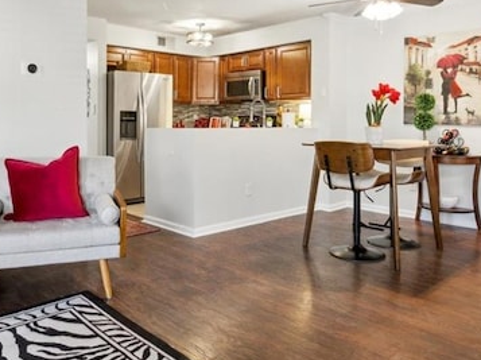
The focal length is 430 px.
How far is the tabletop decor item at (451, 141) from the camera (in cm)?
450.0
